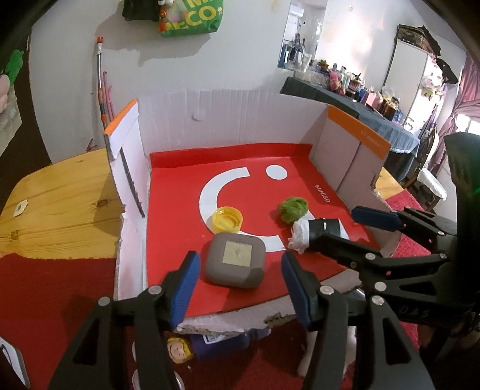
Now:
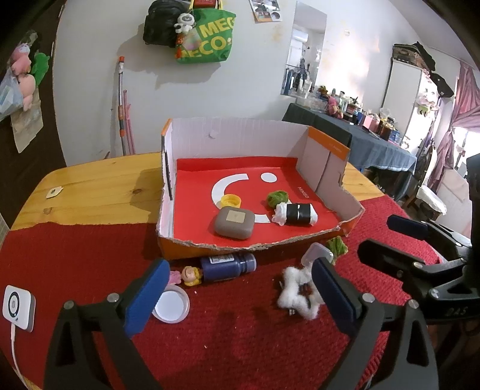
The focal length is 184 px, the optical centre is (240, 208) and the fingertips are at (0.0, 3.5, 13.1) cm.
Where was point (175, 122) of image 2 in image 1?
[144, 102]
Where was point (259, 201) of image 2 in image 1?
[267, 212]
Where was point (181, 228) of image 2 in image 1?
[158, 269]
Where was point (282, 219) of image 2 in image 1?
[302, 246]
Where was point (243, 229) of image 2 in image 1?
[250, 276]
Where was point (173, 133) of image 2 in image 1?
[141, 118]
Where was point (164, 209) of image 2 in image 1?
[124, 253]
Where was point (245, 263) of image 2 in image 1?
[255, 332]
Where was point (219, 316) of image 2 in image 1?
out of view
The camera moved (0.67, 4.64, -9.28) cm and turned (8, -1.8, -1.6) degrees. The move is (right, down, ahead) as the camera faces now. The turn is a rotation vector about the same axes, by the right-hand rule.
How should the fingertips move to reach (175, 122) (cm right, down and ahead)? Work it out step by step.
In image 1: (144, 102)
Lens distortion: too large to triangulate
Estimated depth ≈ 28.1 cm
Right of the camera ≈ -11.2 cm
Down from the camera ≈ -14.9 cm
From the fingertips = (right, down, depth) − fingertips = (-11.2, -14.9, 28.1) − (0.0, 3.5, 13.1) = (-11.2, -18.4, 15.0) cm
Between the fingers? no
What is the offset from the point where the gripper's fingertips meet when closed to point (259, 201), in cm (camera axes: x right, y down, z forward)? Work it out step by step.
In image 1: (267, 212)
Lens distortion: small
With the camera's turn undone = (267, 212) rotated by (-8, 1.8, 1.6) degrees = (273, 239)
Parallax in y = 239 − 201 = 38 px
Pixels from centre = 239 − 208 = 31 px
Depth = (focal length × move down − pixels from centre × move ahead) / parallax = (184 × 4.64 − 31 × (-9.28)) / 38 = (853.76 − (-287.68)) / 38 = 1141.44 / 38 = 30.0 cm
Right of the camera = (x − centre x) × depth / focal length = (259 − 240) × 30.0 / 184 = 3.1 cm
Down from the camera = (y − centre y) × depth / focal length = (201 − 208) × 30.0 / 184 = -1.1 cm
From the fingertips = (right, down, depth) − fingertips = (3.1, -1.1, 30.0) − (0.0, 3.5, 13.1) = (3.1, -4.6, 16.9) cm
Between the fingers? no
